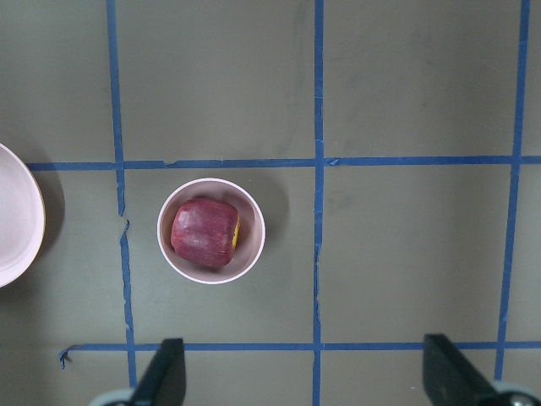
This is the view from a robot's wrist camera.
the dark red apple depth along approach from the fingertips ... 26.6 centimetres
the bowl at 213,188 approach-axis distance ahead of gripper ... 30.4 centimetres
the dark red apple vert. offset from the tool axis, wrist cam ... Up: 0.8 centimetres
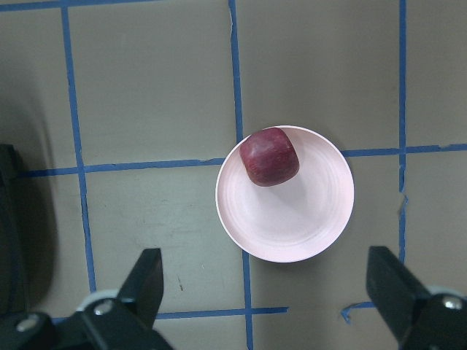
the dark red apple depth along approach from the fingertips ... 27.5 centimetres
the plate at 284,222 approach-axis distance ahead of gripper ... 34.0 centimetres
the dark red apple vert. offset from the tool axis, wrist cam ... Up: 0.6 centimetres
